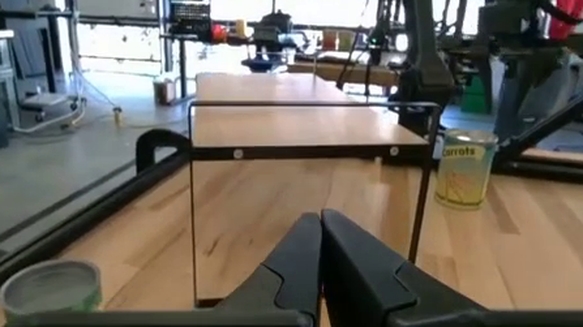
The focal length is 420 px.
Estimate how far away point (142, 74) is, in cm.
453.7
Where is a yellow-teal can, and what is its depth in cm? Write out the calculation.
Pixel: (467, 145)
Endpoints: (459, 207), (472, 130)
Size in the image = √((472 - 459)² + (207 - 130)²) = 78 px
Actual size ≈ 10.7 cm
Depth = focal length × actual size / size in the image = 420 × 10.7 / 78 = 57.6 cm
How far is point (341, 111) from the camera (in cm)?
46.5
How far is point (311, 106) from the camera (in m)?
0.452
